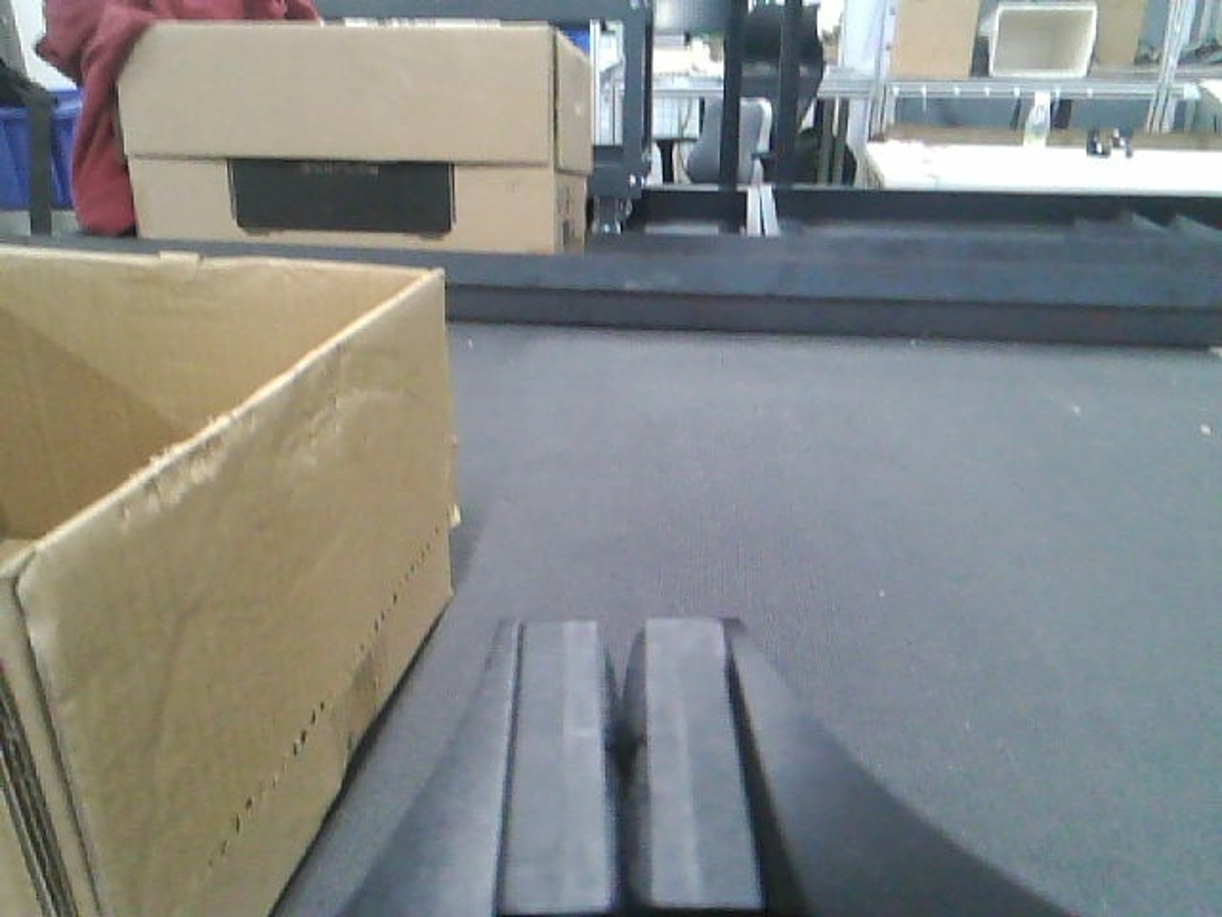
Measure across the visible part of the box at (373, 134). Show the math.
True size: about 48.2 cm
Edges: (122, 129), (589, 139)
Size in the image = sqrt((589 - 122)^2 + (139 - 129)^2) = 467 px
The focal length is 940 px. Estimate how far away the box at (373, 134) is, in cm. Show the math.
Depth = focal length * true size / size in the image = 940 * 48.2 / 467 = 97.0 cm
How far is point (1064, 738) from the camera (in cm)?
44.0
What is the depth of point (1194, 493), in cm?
65.3
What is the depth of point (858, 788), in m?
0.081
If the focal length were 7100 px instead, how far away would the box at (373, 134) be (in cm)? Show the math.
Depth = focal length * true size / size in the image = 7100 * 48.2 / 467 = 732.8 cm
